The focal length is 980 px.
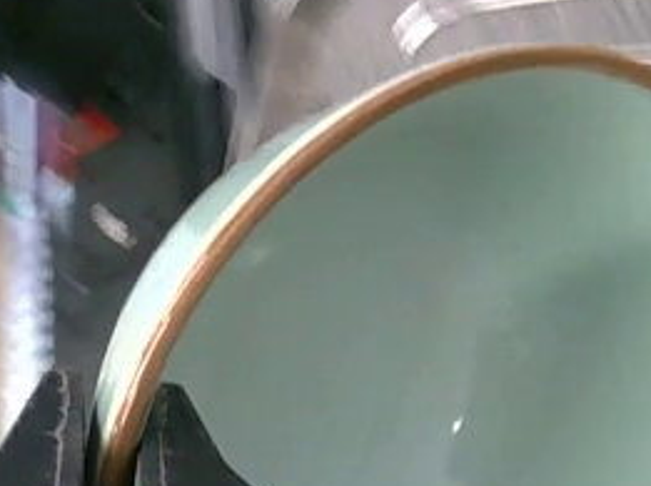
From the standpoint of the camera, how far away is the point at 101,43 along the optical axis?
0.378 metres

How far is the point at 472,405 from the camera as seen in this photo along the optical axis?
0.619ft

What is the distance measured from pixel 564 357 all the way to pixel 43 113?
0.335m

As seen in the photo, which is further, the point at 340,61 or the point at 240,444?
the point at 340,61

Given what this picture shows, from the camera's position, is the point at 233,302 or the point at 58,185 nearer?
the point at 233,302

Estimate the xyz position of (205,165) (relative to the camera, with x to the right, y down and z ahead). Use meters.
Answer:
(-0.047, -0.030, 0.376)

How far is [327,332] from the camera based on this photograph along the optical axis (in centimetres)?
17.0

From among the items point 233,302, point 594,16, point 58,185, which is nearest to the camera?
point 233,302

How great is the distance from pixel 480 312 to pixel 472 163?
32 mm

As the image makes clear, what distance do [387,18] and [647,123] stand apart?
197 millimetres

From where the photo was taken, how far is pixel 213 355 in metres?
0.154

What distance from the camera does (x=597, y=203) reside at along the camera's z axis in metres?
0.173

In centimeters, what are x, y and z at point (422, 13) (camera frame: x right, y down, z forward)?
(3.1, -7.6, 34.0)

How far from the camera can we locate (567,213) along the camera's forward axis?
0.570ft

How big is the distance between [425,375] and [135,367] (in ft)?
0.275

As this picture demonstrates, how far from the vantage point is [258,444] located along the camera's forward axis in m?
0.164

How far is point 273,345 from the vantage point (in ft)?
0.537

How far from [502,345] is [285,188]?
82mm

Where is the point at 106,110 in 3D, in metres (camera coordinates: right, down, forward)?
(-0.092, -0.055, 0.402)

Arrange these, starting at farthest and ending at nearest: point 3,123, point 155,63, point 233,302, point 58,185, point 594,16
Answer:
point 3,123 → point 58,185 → point 155,63 → point 594,16 → point 233,302

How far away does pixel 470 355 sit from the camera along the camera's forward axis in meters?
0.186

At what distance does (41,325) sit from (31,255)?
0.038m
